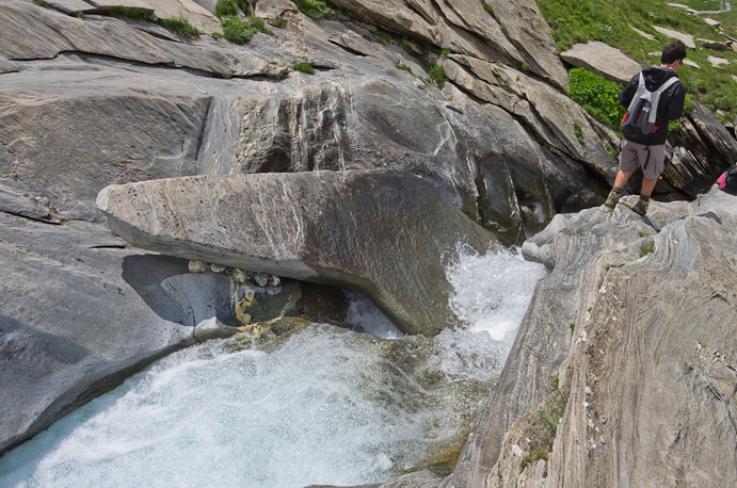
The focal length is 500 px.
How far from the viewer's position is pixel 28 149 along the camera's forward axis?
27.9 feet

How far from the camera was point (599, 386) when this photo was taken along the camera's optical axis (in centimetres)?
515

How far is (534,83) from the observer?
16.6 meters

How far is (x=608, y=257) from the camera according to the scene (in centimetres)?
766

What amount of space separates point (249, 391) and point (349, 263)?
113 inches

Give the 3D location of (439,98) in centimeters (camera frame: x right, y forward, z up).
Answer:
(213, 1482, 434)

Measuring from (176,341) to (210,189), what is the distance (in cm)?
257

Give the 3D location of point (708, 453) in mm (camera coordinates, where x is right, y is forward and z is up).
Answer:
(3039, 4438, -1872)

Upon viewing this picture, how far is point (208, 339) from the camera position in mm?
8438

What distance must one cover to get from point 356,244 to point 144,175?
424 cm

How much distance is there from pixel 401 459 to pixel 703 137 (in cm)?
1551

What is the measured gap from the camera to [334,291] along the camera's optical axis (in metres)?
9.93

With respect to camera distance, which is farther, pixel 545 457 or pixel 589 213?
pixel 589 213

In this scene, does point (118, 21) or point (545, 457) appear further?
point (118, 21)

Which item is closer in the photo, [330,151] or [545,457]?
[545,457]

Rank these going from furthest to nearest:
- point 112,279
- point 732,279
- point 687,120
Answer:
point 687,120, point 112,279, point 732,279

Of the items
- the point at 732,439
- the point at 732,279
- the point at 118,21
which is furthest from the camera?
the point at 118,21

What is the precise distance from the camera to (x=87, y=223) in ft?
28.2

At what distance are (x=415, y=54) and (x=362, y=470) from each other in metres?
14.1

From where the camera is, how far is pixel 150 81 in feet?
34.8

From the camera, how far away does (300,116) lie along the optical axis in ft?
36.5

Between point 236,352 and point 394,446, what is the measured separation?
310 cm

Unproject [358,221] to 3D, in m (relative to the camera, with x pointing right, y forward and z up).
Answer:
(-0.18, 9.54, 0.44)
